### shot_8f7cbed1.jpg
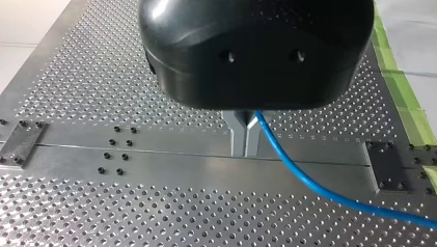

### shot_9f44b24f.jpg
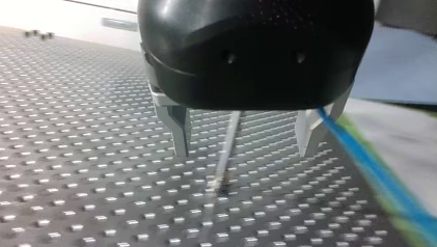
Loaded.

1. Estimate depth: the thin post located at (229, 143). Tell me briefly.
It's roughly 24.6 cm from the lens.
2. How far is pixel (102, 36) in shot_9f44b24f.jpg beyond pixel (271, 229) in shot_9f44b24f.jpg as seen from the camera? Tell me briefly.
Looks like 87.1 cm.
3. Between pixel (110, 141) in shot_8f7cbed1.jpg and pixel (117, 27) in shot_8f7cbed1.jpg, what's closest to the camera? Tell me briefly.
Going with pixel (110, 141) in shot_8f7cbed1.jpg.
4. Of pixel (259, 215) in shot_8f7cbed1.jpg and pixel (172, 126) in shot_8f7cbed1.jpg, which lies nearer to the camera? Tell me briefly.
The nearer one is pixel (259, 215) in shot_8f7cbed1.jpg.
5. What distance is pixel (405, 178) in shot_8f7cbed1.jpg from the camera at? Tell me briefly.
Close to 51.1 cm.
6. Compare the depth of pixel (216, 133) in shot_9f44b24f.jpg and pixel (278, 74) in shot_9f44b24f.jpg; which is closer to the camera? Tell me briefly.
Should be pixel (278, 74) in shot_9f44b24f.jpg.
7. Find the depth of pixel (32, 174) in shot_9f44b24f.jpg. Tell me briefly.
It's 23.1 cm away.
